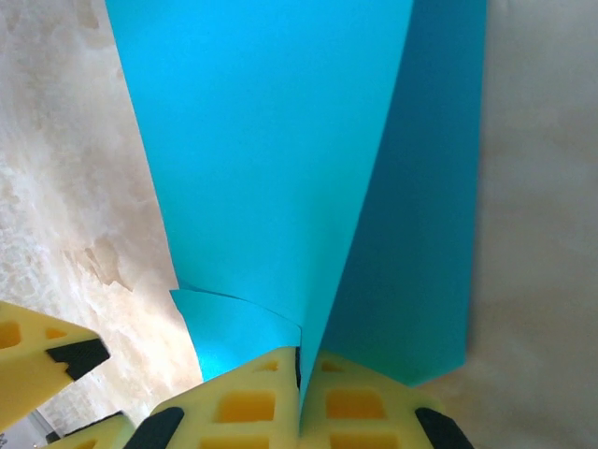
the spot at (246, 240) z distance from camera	0.107 m.
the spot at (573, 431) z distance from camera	0.067 m.
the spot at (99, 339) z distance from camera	0.127 m.
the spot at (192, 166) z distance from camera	0.113 m.
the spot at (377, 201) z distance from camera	0.077 m.
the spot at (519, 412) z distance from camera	0.072 m.
